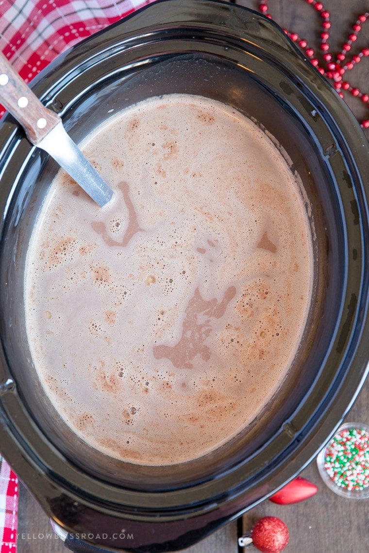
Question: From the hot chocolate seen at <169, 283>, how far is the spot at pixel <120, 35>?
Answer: approx. 6.6 inches

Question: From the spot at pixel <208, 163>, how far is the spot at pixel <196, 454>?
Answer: approx. 8.1 inches

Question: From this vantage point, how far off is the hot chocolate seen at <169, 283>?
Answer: approx. 21.0 inches

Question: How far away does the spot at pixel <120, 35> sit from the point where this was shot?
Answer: approx. 18.9 inches

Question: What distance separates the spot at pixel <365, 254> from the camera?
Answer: approx. 18.6 inches

